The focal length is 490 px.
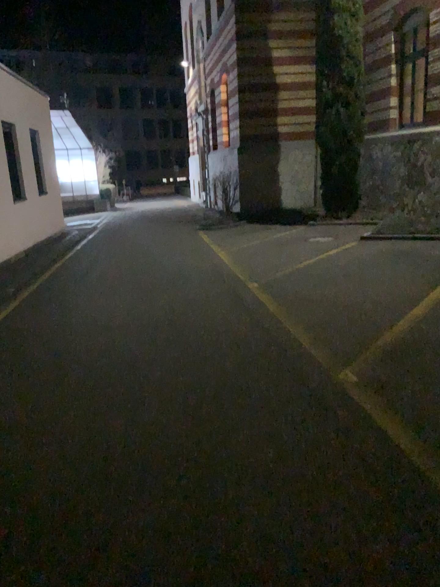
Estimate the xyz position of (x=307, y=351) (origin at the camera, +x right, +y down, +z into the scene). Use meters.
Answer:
(0.77, 0.55, 4.24)

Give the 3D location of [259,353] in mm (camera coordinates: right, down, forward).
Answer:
(351, 581, 4285)

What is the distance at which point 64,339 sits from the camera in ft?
16.2

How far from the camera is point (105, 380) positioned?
3.94m

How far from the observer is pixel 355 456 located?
261 centimetres

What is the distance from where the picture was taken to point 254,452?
2748 mm

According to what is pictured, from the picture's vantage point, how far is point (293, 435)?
288cm

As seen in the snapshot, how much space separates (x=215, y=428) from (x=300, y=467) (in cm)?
66

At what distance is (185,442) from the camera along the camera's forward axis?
9.55 ft

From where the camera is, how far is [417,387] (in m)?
3.32

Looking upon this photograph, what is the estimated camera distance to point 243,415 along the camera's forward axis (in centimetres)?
318

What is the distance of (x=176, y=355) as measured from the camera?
14.4 ft

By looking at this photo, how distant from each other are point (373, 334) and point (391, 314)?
59 centimetres

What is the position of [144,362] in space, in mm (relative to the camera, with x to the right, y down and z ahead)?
(-653, 658, 4266)
